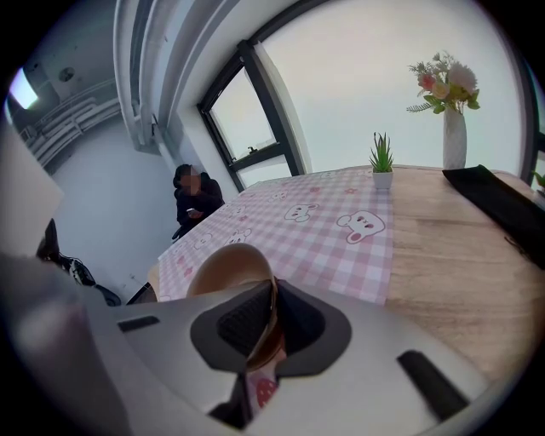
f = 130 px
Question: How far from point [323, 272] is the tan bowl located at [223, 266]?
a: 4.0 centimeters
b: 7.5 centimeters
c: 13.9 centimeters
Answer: c

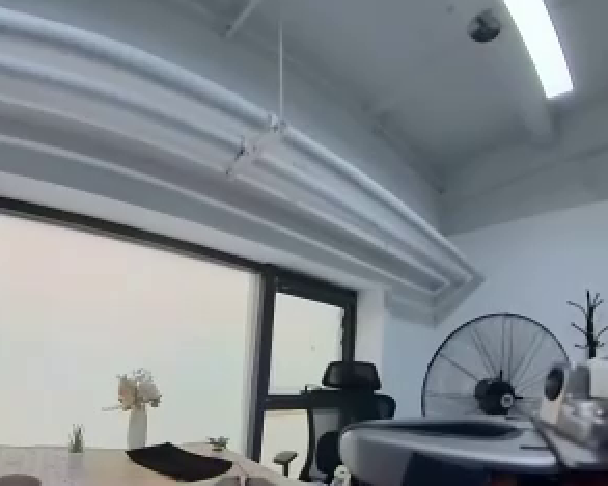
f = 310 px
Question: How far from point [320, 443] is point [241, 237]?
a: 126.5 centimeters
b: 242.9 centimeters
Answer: a

